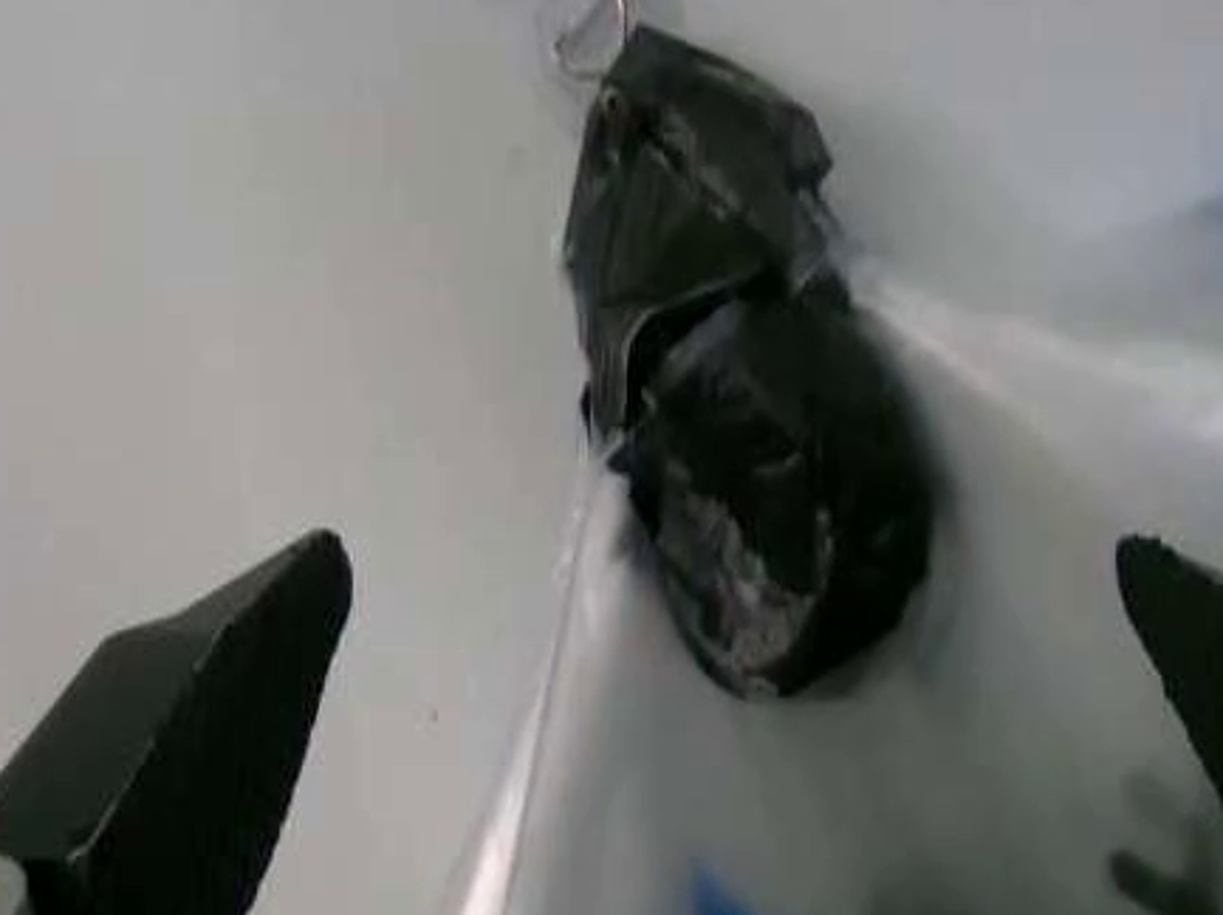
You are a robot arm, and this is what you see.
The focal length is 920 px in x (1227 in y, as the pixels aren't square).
The black knot at (x=741, y=425) measures 6 centimetres across.
The camera's distance to the black knot at (x=741, y=425) comes out to 19 centimetres.
